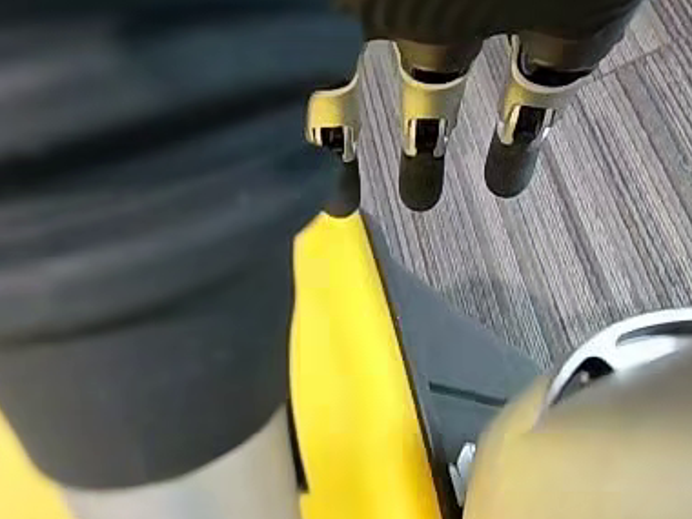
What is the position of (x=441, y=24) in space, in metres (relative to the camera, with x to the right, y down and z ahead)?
(0.013, -0.033, 0.075)

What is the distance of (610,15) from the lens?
7.6 cm

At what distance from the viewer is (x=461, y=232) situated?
0.638 meters

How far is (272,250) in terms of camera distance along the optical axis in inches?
2.14

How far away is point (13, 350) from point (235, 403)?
0.067 feet

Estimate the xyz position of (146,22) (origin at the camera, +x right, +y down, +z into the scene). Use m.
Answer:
(-0.015, -0.018, 0.042)

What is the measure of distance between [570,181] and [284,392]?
588 millimetres

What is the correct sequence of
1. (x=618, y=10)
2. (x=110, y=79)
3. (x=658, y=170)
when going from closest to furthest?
(x=110, y=79)
(x=618, y=10)
(x=658, y=170)

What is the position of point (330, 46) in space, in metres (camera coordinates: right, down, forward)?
(-0.002, -0.022, 0.055)

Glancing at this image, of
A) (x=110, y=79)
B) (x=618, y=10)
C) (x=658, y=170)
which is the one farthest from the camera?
(x=658, y=170)

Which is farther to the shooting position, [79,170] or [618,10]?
[618,10]

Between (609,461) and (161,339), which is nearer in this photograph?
(161,339)

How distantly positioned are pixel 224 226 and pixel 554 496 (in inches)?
2.30

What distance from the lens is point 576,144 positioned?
593mm

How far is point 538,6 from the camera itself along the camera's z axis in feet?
0.237

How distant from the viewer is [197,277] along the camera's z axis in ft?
0.162

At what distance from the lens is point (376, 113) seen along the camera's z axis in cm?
75.9

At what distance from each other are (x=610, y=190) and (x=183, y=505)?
1.932ft

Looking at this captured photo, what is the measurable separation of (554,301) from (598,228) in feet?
0.289

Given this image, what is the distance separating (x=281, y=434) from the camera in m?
0.064

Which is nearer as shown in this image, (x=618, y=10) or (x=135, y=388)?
(x=135, y=388)

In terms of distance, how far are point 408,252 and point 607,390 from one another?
57.4 cm

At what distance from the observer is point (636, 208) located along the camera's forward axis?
0.542 m
